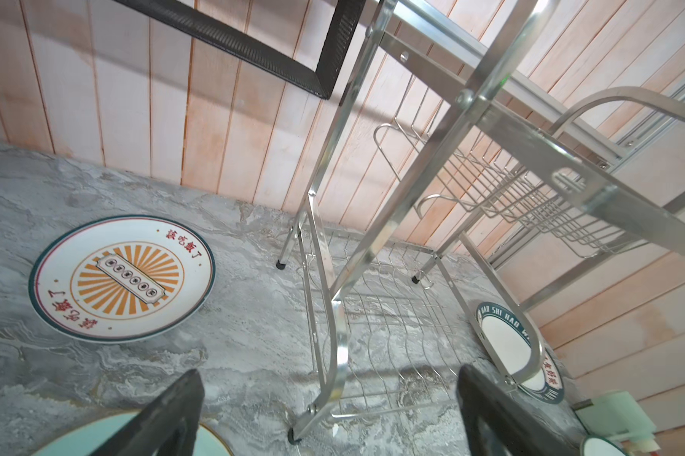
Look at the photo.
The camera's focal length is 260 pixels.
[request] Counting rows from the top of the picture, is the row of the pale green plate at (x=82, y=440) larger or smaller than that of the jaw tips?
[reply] The row number is larger for the pale green plate at (x=82, y=440).
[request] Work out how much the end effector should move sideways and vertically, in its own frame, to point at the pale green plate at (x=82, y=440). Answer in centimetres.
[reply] Move the gripper 20.0 cm to the left and 14.5 cm down.
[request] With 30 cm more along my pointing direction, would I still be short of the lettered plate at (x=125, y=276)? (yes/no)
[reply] No
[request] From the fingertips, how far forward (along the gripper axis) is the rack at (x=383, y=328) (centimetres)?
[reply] 26.6 cm in the pointing direction.
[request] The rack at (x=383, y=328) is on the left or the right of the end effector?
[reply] Pretty sure it's right.
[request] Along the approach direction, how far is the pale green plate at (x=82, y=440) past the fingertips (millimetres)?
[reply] 56 mm or so.
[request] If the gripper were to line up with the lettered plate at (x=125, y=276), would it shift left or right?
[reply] That's left.
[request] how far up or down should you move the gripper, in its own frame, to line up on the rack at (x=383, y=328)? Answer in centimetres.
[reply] The TCP, moving up or down in the end effector's frame to center on the rack at (x=383, y=328), needs to go 24.6 cm down.
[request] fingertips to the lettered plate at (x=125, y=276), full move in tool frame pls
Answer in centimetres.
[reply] Measured from the fingertips in the end effector's frame, the lettered plate at (x=125, y=276) lies 25.0 cm to the left, 9.7 cm down and 20.4 cm forward.
